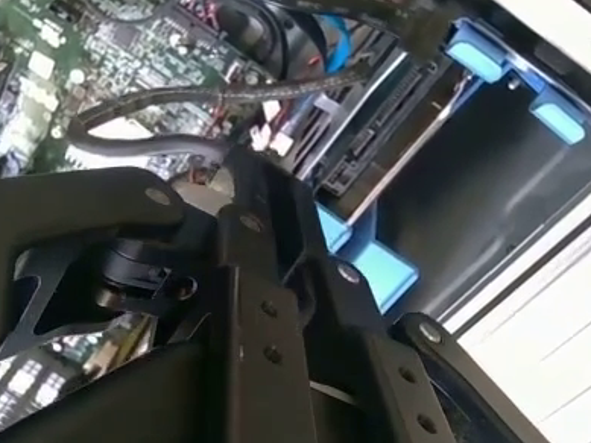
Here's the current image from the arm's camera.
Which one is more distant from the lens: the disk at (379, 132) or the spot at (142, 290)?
disk at (379, 132)
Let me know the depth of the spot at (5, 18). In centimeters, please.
33.4
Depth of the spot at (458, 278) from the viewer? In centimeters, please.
22.4
